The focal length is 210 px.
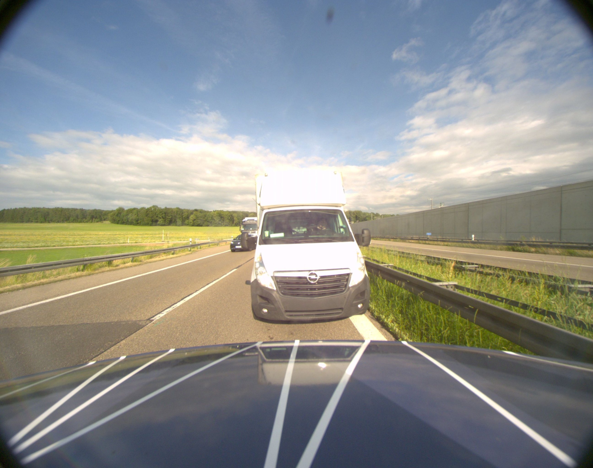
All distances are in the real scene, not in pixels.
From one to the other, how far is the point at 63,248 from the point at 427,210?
70970 mm

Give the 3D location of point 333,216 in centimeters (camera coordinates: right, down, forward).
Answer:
(77, -42, 448)

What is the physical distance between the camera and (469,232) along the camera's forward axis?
29314mm

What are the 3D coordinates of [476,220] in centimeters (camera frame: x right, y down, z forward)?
(2421, -214, 2819)

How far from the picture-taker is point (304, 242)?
3.81m

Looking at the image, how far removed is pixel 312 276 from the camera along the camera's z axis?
119 inches

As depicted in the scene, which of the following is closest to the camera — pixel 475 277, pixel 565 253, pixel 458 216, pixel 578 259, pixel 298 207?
pixel 298 207

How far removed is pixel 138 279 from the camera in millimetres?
8668

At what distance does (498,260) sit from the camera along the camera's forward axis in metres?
12.1

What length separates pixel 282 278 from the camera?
9.92 ft

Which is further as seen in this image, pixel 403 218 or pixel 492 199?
pixel 403 218

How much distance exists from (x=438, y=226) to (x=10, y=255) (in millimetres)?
69325

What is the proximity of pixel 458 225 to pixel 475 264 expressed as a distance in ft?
83.3

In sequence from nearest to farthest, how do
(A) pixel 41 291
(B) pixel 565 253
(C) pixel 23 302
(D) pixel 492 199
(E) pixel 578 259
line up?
(C) pixel 23 302
(A) pixel 41 291
(E) pixel 578 259
(B) pixel 565 253
(D) pixel 492 199

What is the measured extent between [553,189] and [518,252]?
8841 millimetres

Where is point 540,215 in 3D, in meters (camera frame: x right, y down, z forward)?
(24.32, -2.06, 20.85)

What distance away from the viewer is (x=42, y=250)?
39107 millimetres

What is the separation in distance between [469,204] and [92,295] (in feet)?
127

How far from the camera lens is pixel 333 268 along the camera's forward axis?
10.5 feet

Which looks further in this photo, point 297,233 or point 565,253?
point 565,253

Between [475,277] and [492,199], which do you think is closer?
[475,277]

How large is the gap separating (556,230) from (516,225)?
11.5 feet

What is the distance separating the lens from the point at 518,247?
17356 mm
